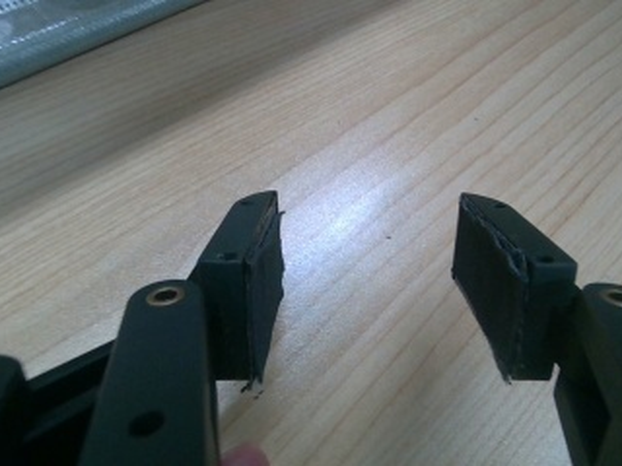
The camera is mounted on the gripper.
camera to pixel (479, 86) distance pls
Report lengths in cm.
The depth is 16.3 centimetres.

Depth reading at pixel (424, 261), in cm?
That's 12.9 centimetres.

the camera and pixel (486, 379) less than 6 centimetres apart?
No

From the camera's point of view, how much farther is pixel (414, 183) than pixel (12, 348), in cm?
Pixel (414, 183) is 3.1 centimetres farther back.

How much distance separates the camera from pixel (490, 391), in cm?
About 11.4 centimetres from the camera.

What depth does the camera see pixel (298, 375) at, in cm?
Its depth is about 11.2 centimetres.

